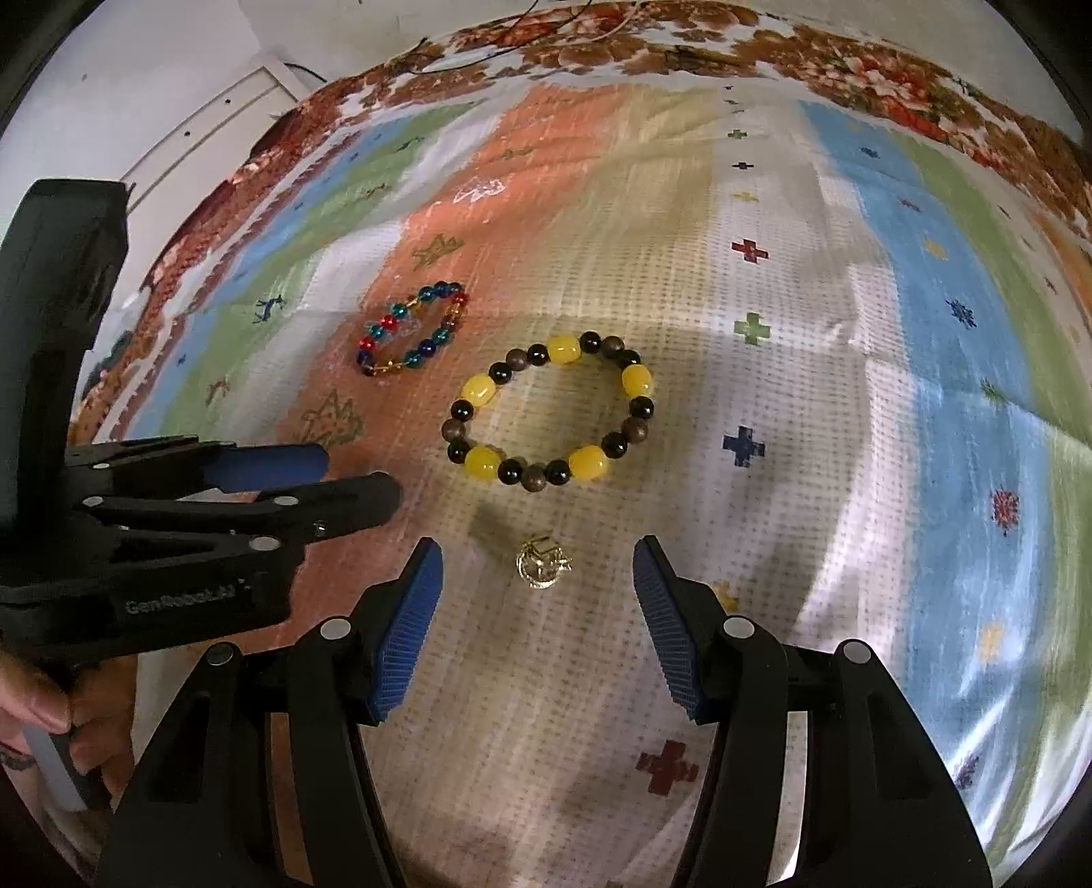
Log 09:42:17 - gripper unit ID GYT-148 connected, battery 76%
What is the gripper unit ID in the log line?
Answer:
It is GYT-148.
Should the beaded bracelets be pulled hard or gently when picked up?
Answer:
Gently
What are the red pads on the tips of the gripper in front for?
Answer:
The pads are blue, not red.
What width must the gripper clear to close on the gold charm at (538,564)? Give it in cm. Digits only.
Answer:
1.8
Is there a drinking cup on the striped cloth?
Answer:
No, there's no cup there.
